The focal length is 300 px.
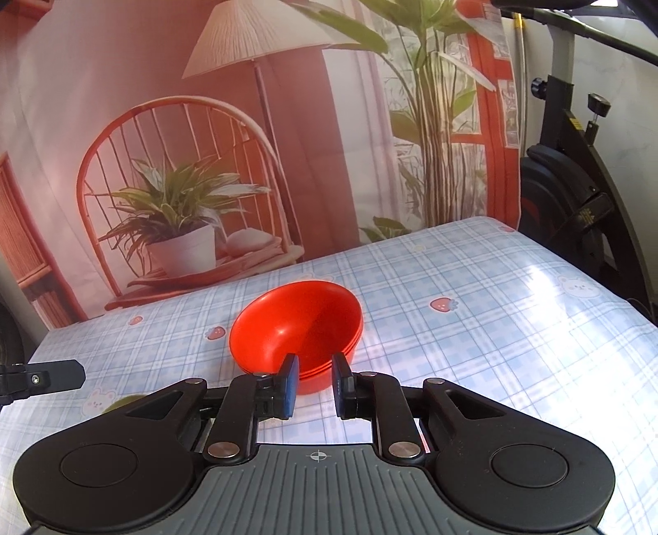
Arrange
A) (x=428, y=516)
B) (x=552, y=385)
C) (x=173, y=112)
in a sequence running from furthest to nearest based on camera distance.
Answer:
(x=173, y=112) > (x=552, y=385) > (x=428, y=516)

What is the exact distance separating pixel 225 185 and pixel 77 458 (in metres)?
0.520

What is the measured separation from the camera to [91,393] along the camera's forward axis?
323mm

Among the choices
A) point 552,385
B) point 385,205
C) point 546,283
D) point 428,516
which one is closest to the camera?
point 428,516

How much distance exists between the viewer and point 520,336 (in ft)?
0.829

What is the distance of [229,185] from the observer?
0.506 meters

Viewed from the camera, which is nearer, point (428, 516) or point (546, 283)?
point (428, 516)

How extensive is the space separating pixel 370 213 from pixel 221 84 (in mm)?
362

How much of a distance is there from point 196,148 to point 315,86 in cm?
22.3

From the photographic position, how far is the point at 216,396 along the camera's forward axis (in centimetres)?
8.2

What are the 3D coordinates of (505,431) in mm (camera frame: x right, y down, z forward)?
(44, 33, 55)

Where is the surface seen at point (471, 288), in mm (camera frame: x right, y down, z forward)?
(185, 1, 330)

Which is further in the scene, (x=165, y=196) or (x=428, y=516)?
(x=165, y=196)

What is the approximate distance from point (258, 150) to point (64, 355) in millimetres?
509

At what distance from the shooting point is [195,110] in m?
0.419

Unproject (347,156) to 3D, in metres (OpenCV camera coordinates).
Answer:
(0.058, -0.231, 0.508)

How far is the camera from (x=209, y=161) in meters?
0.475

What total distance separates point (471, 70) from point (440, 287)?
0.440 metres

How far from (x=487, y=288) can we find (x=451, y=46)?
44.8 cm

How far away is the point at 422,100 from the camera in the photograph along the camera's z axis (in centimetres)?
45.1

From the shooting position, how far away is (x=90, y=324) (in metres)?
0.490

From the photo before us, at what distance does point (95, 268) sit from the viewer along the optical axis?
54.9 cm

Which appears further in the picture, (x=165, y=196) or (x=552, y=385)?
(x=165, y=196)
